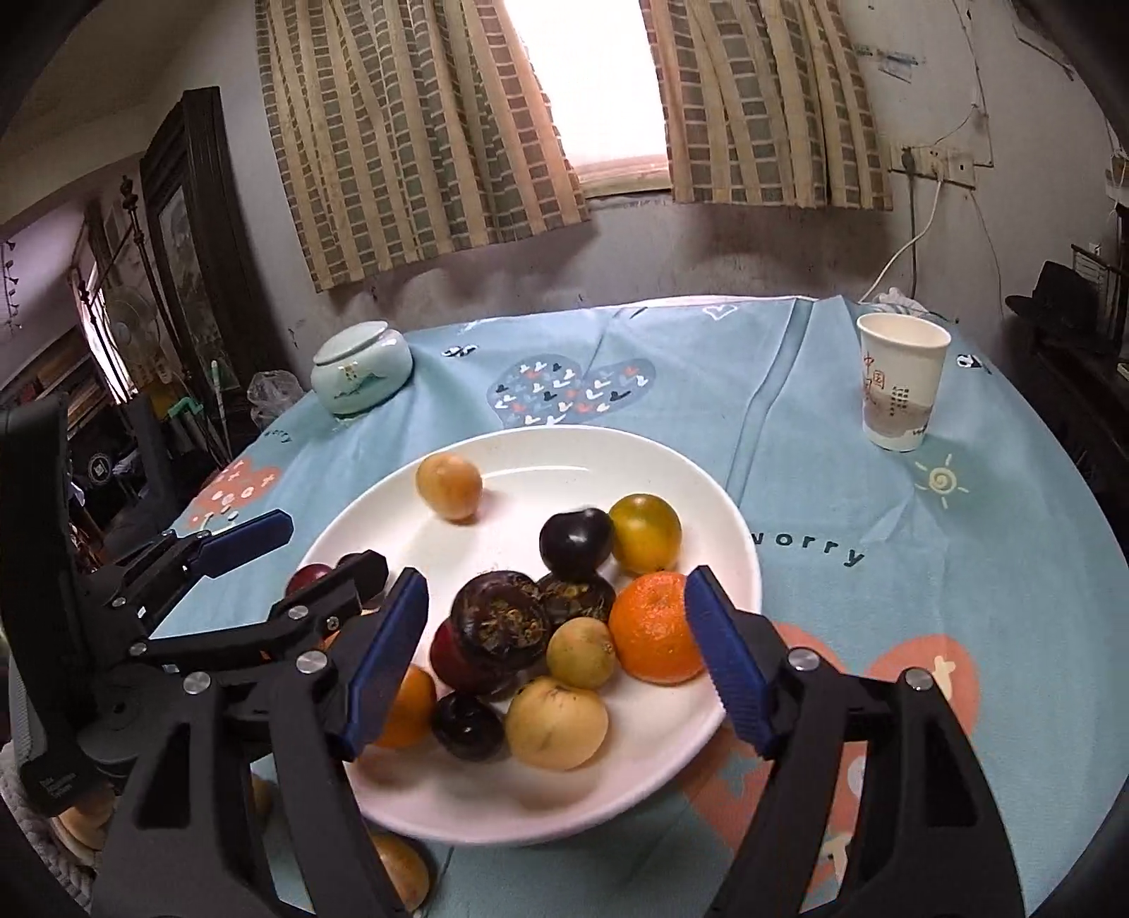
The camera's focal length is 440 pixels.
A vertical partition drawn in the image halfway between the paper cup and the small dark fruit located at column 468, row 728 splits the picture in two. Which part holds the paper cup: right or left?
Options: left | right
right
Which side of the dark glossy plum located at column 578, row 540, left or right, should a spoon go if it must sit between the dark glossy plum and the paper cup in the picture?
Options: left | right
right
